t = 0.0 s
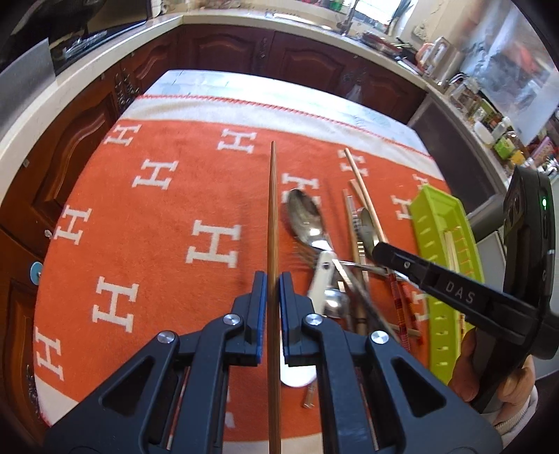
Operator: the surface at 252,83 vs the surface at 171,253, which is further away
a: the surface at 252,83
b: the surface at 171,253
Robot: a: the surface at 252,83
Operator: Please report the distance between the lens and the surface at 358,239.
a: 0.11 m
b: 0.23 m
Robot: b: 0.23 m
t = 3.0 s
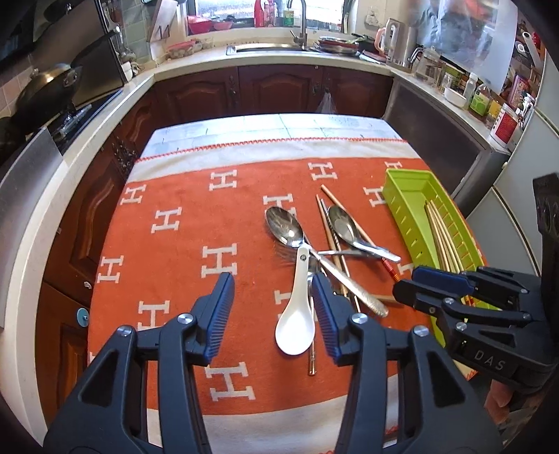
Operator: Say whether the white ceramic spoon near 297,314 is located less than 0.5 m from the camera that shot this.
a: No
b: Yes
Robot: b: Yes
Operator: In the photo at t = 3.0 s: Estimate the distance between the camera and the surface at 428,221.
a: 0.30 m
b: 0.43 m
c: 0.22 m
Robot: a: 0.30 m
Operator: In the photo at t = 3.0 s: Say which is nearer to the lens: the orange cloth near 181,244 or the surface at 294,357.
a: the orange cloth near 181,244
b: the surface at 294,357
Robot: b: the surface at 294,357
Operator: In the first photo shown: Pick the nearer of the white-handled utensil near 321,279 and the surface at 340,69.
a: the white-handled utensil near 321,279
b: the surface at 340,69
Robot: a: the white-handled utensil near 321,279
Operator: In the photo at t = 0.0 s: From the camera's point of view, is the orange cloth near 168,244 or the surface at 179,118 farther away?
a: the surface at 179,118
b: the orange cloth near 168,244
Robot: a: the surface at 179,118
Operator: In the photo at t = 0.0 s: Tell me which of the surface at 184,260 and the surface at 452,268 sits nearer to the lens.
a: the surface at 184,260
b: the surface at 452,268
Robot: a: the surface at 184,260
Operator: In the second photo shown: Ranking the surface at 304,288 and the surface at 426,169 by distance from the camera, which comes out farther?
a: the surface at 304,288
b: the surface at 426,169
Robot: b: the surface at 426,169
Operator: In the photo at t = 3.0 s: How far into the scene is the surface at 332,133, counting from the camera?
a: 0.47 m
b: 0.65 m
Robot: a: 0.47 m
